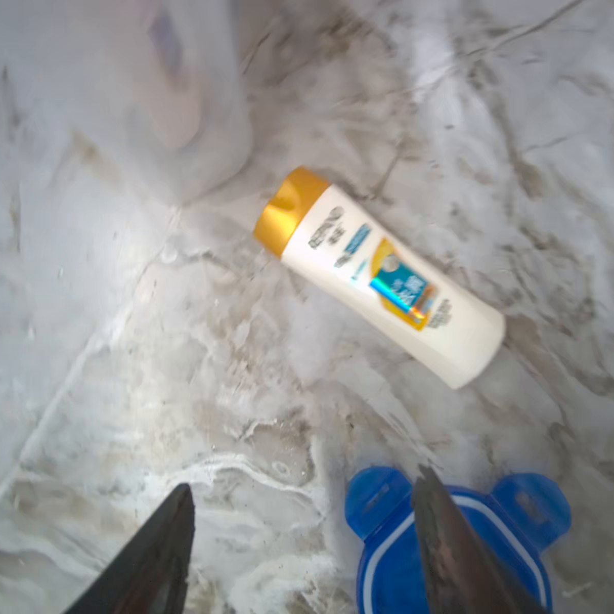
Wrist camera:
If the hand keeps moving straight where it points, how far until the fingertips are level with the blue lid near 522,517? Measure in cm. about 4.1 cm
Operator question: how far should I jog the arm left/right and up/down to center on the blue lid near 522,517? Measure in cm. 10.1 cm right and 6.7 cm down
